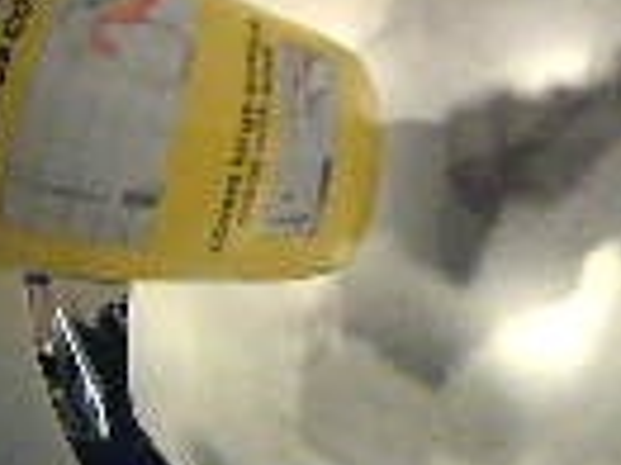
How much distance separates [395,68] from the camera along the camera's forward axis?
5.72 inches

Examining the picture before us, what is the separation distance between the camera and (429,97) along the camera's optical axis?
0.136 m

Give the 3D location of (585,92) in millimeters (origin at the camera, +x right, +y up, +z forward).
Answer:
(90, 36, 92)

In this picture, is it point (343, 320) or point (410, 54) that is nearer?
point (410, 54)

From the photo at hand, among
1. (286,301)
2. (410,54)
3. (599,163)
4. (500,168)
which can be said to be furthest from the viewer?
(286,301)

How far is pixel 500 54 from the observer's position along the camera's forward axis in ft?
0.361

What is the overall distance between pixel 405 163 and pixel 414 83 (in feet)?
0.114

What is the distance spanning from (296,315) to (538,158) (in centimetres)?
13.9

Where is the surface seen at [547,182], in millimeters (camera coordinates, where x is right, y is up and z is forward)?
(77, 9, 107)

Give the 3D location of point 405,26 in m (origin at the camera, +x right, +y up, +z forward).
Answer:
(0.042, 0.089, 0.139)

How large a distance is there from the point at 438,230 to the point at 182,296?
0.218 m

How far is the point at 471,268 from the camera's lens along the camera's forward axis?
0.432 feet

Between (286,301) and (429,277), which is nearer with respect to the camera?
(429,277)

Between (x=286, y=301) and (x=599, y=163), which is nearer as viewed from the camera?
(x=599, y=163)

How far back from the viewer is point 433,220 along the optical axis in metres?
0.140

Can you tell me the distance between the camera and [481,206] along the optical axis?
126 millimetres

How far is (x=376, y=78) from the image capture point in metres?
0.154

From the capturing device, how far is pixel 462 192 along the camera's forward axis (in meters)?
0.130

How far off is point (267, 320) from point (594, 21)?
0.697 feet

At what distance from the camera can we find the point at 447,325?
141mm

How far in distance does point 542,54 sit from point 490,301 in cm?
9.2

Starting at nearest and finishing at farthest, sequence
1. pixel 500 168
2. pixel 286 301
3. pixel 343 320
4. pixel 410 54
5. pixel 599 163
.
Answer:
pixel 599 163, pixel 500 168, pixel 410 54, pixel 343 320, pixel 286 301
